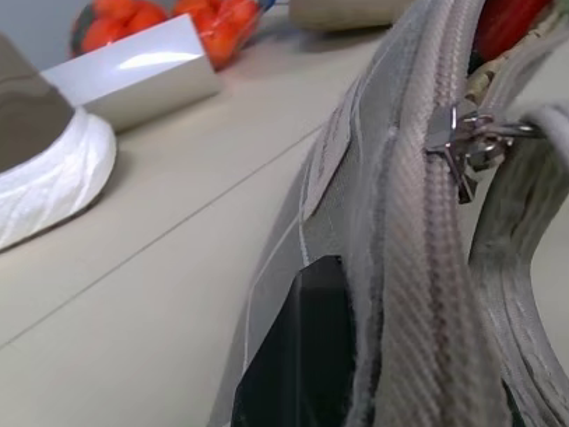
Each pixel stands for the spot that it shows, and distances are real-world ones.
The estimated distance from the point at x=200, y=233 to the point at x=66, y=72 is 18.9 cm.
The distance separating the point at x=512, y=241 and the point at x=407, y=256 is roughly 4.0 cm.
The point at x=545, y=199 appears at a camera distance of 8.3 cm.
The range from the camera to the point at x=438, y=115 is 7.8 cm.
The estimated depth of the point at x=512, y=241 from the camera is 9.4 cm.
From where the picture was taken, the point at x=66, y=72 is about 37.1 cm away.
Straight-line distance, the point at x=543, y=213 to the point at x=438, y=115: 2.7 cm.
